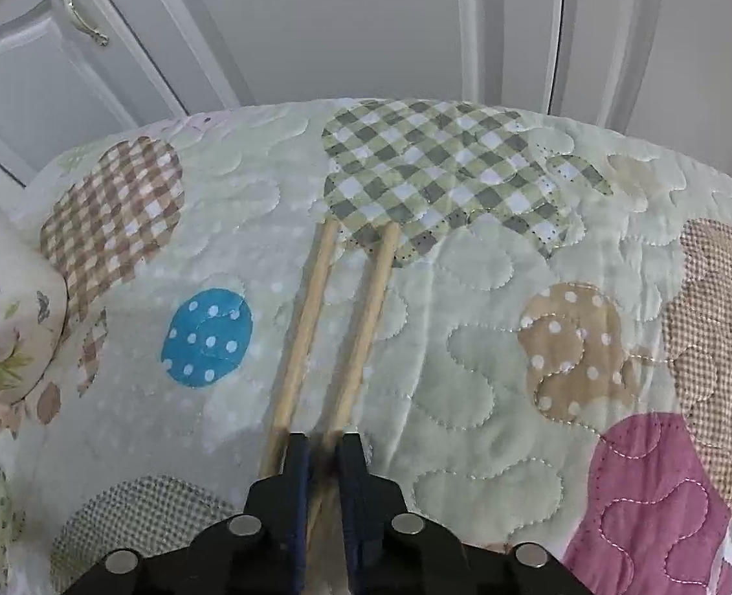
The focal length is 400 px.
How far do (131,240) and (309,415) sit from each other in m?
0.132

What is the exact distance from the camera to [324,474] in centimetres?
11.6

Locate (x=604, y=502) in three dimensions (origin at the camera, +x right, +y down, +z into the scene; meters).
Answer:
(0.079, 0.061, 0.098)

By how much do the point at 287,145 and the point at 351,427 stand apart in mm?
135

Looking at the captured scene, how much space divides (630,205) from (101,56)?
0.523 meters

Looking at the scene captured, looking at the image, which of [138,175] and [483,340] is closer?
[483,340]

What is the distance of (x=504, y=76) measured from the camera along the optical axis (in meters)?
0.360

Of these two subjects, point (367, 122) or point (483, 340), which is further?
point (367, 122)

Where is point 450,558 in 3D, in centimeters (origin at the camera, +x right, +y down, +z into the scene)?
(1.8, 4.9, 6.4)

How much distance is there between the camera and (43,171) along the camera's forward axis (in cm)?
24.8

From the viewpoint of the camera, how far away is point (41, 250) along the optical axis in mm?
195

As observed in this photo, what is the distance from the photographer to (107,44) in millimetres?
321

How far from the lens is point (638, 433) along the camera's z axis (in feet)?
0.346

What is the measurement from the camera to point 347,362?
131mm

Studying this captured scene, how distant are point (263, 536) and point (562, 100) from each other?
471 millimetres

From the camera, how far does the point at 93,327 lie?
157 millimetres

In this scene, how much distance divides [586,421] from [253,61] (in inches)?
17.29

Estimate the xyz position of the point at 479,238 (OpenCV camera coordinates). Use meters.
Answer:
(0.043, -0.023, 0.145)

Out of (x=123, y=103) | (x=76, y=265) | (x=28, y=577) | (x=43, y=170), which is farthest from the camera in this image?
(x=123, y=103)

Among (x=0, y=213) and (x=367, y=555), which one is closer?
(x=367, y=555)

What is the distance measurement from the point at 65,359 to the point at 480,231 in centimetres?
19.6

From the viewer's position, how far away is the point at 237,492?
11.6cm

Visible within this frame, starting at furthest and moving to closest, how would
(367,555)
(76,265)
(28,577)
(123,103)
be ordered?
(123,103) > (76,265) > (28,577) > (367,555)
